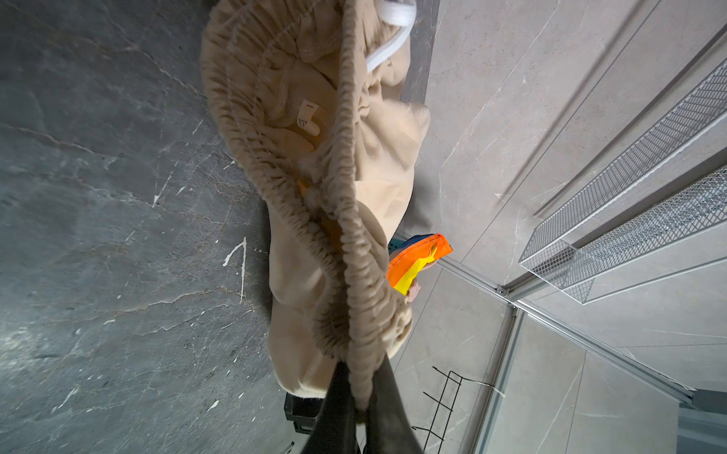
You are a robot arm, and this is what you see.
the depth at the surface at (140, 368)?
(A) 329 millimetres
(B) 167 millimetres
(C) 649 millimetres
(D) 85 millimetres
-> B
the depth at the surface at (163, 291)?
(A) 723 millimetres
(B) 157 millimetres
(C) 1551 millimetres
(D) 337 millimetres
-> B
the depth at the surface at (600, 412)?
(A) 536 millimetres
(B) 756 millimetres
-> B
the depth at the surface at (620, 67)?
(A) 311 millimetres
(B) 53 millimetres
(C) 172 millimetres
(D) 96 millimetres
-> A
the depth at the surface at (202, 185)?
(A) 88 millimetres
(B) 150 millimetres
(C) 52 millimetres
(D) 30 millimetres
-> B
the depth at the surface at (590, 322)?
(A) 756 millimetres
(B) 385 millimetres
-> A
